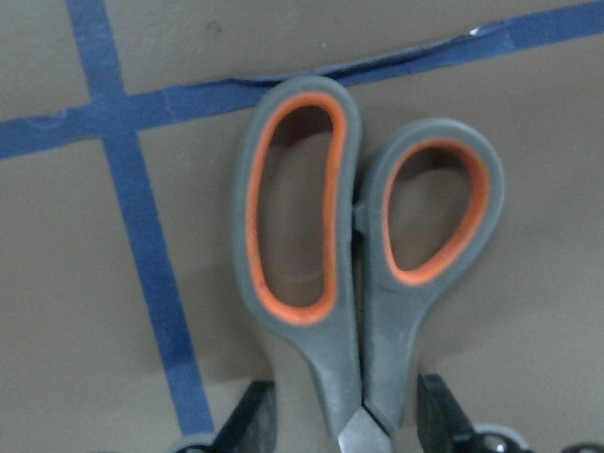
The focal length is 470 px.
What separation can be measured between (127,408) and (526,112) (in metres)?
0.153

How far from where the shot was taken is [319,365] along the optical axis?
14.0 cm

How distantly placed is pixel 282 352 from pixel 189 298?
3.3 cm

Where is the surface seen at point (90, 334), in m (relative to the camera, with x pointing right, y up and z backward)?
(-0.063, -0.032, -0.141)

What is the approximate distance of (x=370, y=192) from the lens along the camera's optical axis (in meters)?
0.138

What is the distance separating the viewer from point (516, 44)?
0.144m

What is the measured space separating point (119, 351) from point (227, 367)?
0.033 metres

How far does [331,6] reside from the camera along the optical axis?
138mm

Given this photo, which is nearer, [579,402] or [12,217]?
[12,217]

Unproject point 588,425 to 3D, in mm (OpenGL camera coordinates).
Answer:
(98, -68, -159)

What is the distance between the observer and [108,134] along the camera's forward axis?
5.35 inches

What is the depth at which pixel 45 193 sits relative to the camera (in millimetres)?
136

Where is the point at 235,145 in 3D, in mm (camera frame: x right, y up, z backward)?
(-19, 24, -139)

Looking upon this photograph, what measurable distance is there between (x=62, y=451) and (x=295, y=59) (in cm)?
13.7

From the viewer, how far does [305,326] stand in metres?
0.138

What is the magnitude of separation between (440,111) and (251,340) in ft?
0.297

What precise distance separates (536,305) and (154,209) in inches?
4.87

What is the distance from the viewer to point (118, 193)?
138 millimetres

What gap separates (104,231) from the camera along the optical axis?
0.454 feet

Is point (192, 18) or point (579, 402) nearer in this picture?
point (192, 18)
